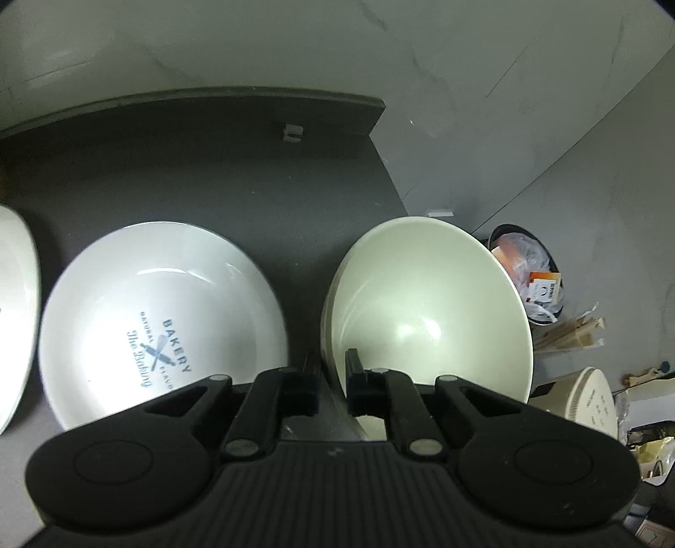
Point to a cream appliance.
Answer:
(591, 400)

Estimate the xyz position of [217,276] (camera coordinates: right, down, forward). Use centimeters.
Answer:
(-7.9, -0.2, 20.2)

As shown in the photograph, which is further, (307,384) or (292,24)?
(292,24)

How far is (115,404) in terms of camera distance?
0.510ft

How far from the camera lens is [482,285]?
18.7 cm

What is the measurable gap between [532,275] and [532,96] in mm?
338

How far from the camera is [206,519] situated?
36mm

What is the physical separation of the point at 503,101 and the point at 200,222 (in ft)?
1.453

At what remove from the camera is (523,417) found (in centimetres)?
6.2

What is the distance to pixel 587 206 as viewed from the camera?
0.525m

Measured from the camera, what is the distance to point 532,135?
46.0 cm

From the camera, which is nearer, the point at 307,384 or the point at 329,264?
the point at 307,384

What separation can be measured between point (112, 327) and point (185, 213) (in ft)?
0.370

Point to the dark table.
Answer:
(236,177)

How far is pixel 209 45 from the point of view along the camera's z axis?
0.199 m

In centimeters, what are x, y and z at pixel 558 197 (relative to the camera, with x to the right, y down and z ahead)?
(55.0, -19.8, 59.4)

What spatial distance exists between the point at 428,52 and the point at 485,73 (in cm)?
10.3

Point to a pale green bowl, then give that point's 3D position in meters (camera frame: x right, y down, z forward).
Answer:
[426, 307], at (0.065, 0.020, 0.208)

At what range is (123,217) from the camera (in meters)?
0.215

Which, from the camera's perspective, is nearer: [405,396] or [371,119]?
[405,396]
